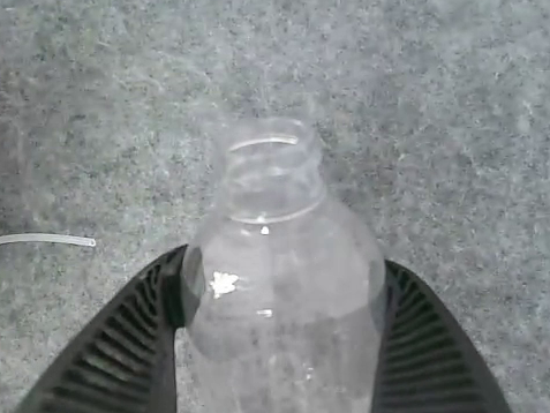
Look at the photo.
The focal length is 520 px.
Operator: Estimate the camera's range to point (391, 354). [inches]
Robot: 3.9in
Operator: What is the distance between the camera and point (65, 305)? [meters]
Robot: 0.217m
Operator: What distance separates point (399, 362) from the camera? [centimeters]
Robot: 9.6cm
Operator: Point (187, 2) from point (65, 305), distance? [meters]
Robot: 0.141m
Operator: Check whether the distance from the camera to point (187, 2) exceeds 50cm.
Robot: No
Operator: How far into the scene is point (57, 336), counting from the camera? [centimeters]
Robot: 21.6cm
